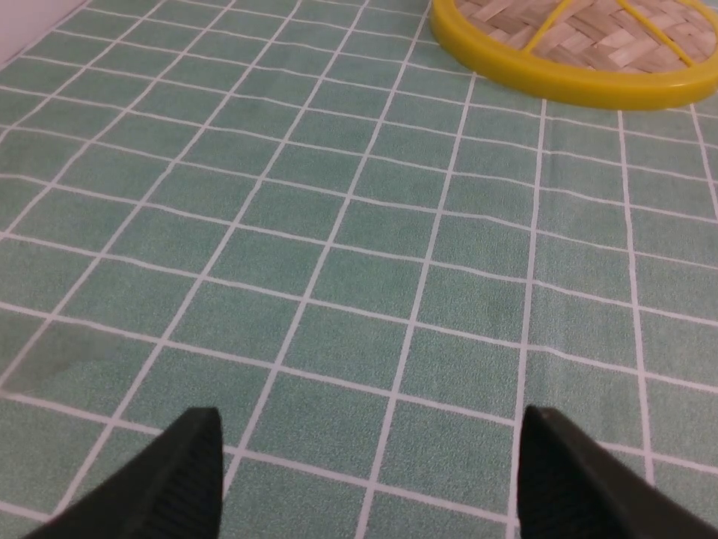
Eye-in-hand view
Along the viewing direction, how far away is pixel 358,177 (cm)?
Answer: 36.7 centimetres or so.
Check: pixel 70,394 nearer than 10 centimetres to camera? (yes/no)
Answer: No.
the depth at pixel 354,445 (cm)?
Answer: Approximately 24.3 centimetres.
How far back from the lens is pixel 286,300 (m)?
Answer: Maybe 0.293 metres.
